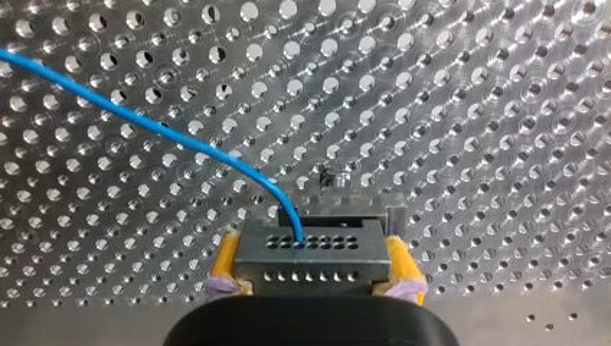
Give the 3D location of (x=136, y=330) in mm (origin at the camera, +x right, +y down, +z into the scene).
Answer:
(-131, 112, 335)

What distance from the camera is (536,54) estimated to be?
229mm

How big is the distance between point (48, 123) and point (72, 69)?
3.8cm

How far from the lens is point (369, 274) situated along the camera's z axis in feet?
0.38

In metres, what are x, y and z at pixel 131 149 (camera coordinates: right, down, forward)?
(-0.106, -0.022, 0.262)

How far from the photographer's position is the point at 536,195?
0.880 feet

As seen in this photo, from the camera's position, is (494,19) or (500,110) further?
(500,110)

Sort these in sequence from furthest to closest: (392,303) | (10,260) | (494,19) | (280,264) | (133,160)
(10,260) > (133,160) > (494,19) > (280,264) > (392,303)

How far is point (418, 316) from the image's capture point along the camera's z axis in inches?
3.17

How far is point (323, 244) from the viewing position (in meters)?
0.12

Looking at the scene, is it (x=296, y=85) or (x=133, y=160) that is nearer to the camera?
(x=296, y=85)

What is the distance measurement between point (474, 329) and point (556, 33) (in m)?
0.21

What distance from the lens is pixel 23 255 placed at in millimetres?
303

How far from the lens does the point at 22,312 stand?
0.33m

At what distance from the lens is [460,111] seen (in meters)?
0.24

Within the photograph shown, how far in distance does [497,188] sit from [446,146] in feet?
0.15

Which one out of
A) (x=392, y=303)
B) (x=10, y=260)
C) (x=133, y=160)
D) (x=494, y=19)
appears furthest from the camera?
(x=10, y=260)

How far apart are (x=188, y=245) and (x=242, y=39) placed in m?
0.14

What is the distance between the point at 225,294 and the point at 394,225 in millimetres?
61

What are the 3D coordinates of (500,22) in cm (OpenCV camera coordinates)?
(9.8, -8.3, 22.2)

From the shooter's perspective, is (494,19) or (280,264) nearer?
(280,264)

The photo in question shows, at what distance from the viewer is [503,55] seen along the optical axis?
23.1cm

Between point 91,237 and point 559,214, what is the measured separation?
0.30m
